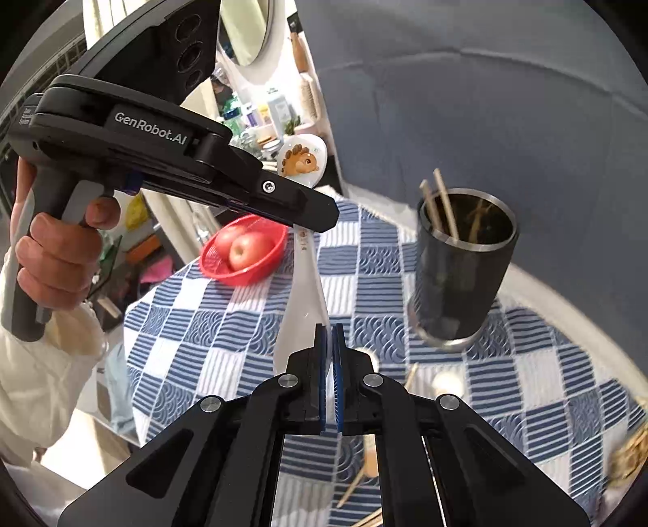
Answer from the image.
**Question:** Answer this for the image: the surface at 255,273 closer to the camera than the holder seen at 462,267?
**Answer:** No

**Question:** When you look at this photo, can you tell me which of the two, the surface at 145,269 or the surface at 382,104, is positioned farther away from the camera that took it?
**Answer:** surface at 145,269

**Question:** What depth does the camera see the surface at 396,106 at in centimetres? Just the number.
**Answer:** 34.7

